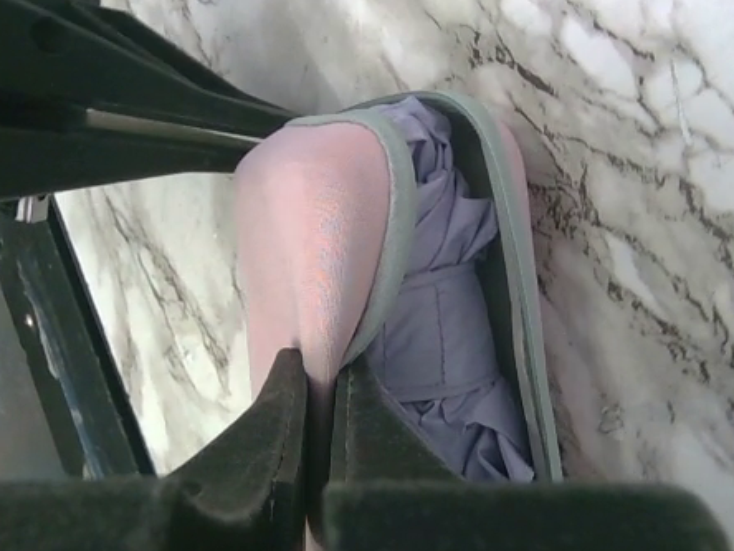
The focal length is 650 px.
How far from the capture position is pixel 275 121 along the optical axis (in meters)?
0.19

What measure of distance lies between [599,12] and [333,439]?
0.11m

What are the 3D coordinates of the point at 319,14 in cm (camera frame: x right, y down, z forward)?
(-1.5, -8.3, 20.7)

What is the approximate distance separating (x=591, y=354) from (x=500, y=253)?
3.4 centimetres

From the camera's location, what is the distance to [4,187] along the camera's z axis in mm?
150

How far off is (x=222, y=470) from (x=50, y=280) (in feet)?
1.33

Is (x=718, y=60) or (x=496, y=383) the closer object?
(x=718, y=60)

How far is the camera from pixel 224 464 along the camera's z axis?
3.28 inches

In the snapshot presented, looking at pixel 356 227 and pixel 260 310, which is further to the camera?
pixel 260 310

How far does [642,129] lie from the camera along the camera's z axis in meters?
0.14

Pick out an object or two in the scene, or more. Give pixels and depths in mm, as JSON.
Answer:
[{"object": "case", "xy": [309, 234], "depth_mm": 130}, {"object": "folded lavender umbrella", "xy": [452, 321], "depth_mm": 154}]

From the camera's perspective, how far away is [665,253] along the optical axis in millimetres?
144

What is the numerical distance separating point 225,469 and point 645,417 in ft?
0.36

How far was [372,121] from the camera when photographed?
0.443ft

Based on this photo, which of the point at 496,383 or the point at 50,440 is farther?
the point at 50,440

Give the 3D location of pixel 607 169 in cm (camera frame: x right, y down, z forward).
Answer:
(5.5, -2.4, 15.0)

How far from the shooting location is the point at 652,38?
5.43 inches

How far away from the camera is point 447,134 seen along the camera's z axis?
0.15 metres
